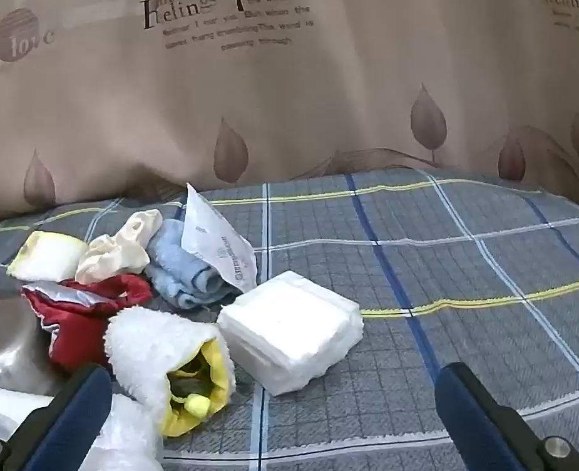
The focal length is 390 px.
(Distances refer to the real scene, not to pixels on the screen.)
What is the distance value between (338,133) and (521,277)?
28.1 cm

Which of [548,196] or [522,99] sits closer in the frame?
[548,196]

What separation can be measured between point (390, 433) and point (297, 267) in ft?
0.592

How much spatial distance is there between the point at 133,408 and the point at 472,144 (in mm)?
540

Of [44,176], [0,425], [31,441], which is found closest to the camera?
[31,441]

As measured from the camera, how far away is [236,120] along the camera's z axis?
0.456 meters

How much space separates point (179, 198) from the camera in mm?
477

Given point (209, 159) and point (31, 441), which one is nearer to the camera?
point (31, 441)

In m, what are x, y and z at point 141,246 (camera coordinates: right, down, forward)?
(-0.120, 0.008, 0.296)

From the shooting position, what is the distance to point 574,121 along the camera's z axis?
0.432 m

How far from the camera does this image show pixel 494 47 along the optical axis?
44.6 centimetres

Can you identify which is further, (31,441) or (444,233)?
(444,233)

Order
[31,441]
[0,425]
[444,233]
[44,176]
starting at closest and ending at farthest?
[31,441]
[0,425]
[444,233]
[44,176]

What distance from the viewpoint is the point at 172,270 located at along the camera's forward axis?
28.4cm

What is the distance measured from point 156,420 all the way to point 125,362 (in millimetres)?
35

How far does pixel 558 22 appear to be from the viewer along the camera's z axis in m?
0.368

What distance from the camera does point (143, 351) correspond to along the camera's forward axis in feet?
0.576

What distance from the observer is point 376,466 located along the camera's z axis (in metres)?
0.154

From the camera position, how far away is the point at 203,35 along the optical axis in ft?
1.263

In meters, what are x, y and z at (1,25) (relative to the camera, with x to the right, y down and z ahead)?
(-0.396, -0.302, 0.366)

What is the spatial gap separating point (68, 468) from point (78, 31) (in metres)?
0.514

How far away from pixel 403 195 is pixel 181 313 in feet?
0.955

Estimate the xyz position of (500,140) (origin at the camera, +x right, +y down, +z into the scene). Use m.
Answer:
(0.321, -0.147, 0.513)
